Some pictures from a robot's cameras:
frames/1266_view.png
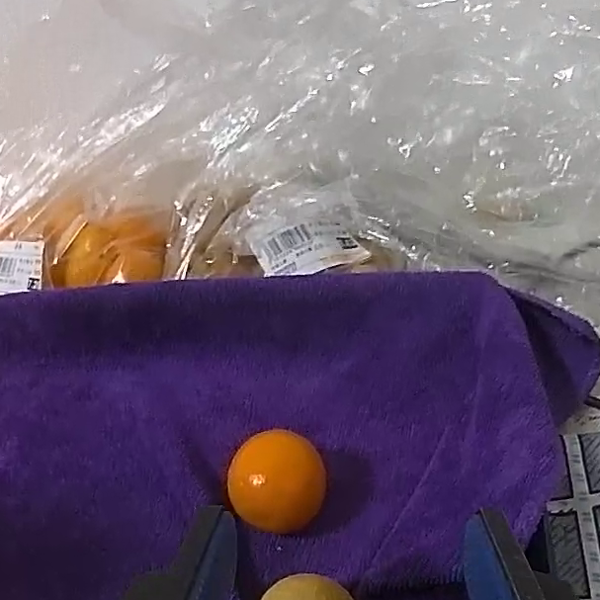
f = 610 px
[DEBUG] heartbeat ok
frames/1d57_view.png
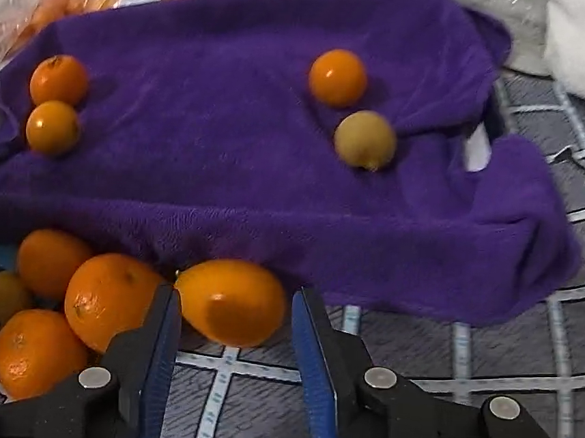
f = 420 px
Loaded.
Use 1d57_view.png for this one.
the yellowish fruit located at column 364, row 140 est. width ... 3 centimetres
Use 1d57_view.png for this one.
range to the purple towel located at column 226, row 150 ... 22 centimetres
